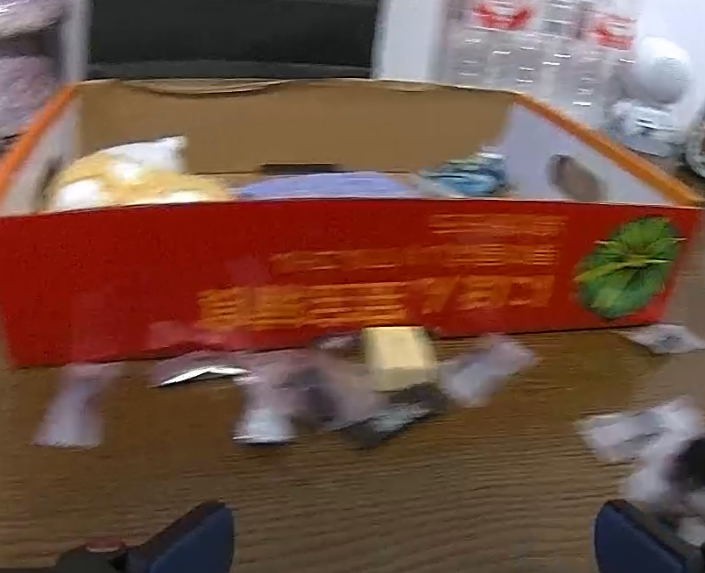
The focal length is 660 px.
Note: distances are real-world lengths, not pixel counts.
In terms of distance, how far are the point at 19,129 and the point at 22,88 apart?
0.04 m

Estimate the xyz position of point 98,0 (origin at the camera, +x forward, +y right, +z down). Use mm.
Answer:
(480, -214, -239)

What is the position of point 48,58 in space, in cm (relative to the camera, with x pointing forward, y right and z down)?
(53.5, -28.3, -21.4)

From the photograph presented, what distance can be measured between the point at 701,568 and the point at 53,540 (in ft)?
0.59

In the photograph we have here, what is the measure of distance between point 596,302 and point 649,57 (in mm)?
469

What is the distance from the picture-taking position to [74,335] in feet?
0.81

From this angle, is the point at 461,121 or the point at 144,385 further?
the point at 461,121

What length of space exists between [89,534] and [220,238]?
0.378 ft

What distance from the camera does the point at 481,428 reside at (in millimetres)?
242

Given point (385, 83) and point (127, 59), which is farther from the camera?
point (127, 59)

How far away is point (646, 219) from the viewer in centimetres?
28.0

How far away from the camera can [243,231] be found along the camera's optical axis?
242mm

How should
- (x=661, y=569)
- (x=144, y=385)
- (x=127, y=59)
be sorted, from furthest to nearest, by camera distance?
(x=127, y=59)
(x=144, y=385)
(x=661, y=569)

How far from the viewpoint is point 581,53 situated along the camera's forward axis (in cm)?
64.3

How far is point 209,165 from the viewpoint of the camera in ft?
1.49

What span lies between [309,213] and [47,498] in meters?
0.14

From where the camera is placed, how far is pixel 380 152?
47.6 centimetres

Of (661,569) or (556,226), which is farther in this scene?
(556,226)

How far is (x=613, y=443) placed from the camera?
0.24m

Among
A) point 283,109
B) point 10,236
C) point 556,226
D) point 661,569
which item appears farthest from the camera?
point 283,109

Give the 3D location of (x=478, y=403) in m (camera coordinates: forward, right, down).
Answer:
(0.256, 0.050, 0.047)

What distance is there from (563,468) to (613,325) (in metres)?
0.11

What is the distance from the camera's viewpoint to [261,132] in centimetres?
45.2
